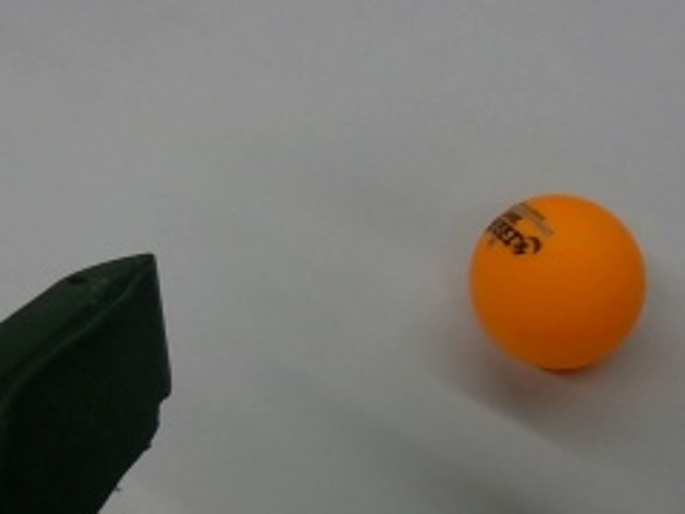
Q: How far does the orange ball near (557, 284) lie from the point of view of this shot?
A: 12.3 cm
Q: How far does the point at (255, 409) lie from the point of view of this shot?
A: 15.6 cm
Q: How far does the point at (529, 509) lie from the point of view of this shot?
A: 13.6 cm
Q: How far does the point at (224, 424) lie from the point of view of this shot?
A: 15.5 cm
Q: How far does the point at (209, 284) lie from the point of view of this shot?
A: 17.5 cm
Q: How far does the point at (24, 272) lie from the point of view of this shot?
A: 18.5 cm
